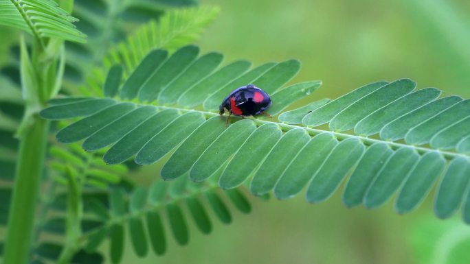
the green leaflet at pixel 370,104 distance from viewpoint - 0.067 metres
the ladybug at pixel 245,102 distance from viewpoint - 0.070 metres
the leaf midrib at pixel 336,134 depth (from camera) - 0.066 metres
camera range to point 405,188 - 0.061 metres
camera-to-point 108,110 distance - 0.073 metres
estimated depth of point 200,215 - 0.085 metres
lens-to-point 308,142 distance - 0.066 metres
